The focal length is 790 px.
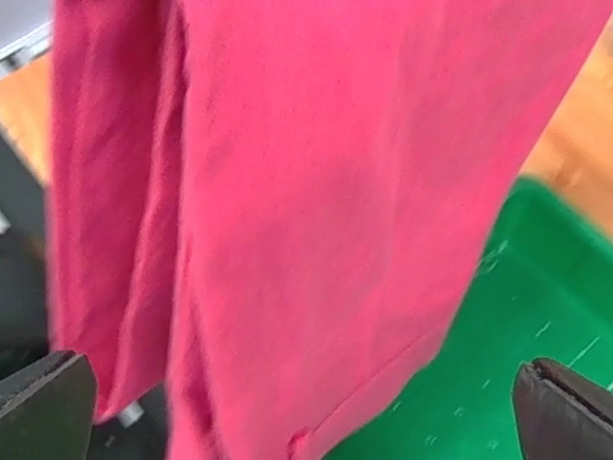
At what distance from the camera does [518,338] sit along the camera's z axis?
495 mm

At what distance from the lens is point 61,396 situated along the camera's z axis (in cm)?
13.3

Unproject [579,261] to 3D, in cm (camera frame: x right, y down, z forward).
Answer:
(16.8, 2.0, 48.0)

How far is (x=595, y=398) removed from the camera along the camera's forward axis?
0.374ft

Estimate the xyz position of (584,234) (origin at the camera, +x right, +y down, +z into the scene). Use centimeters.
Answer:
(16.5, 0.3, 46.6)

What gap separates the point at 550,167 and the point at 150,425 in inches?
12.83

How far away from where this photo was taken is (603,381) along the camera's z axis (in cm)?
48.1

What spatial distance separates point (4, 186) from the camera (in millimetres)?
565

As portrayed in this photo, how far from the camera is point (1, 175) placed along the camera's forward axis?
569 mm

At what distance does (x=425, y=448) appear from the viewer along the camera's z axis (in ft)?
1.52

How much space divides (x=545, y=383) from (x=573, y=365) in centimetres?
38.3

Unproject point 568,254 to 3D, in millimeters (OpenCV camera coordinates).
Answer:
(162, 16, 485)

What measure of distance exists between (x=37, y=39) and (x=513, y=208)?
399 mm

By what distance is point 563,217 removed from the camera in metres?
0.47

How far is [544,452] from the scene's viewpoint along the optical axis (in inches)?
5.14

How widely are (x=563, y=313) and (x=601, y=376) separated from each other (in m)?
0.05
